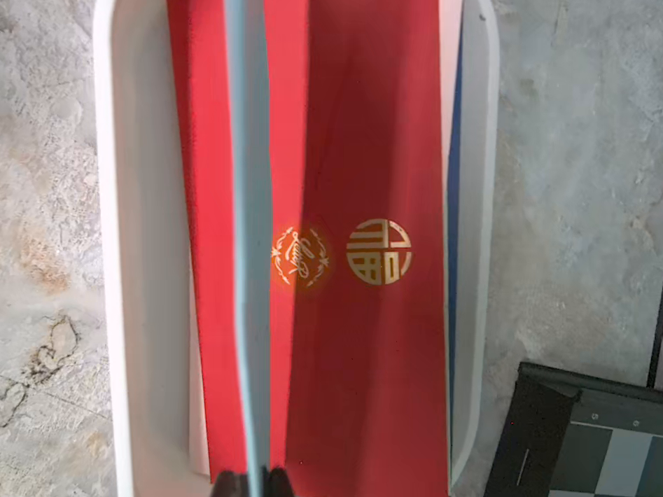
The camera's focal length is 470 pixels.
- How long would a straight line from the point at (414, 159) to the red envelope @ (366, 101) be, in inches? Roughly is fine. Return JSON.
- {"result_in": 1}
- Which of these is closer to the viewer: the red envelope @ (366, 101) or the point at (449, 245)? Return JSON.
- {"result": "red envelope @ (366, 101)"}
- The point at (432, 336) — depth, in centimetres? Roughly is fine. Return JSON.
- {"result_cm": 19}
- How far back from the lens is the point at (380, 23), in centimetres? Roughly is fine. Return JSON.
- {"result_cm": 17}
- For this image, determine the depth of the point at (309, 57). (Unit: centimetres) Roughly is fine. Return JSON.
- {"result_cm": 18}
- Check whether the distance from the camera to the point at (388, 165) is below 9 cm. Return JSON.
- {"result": false}
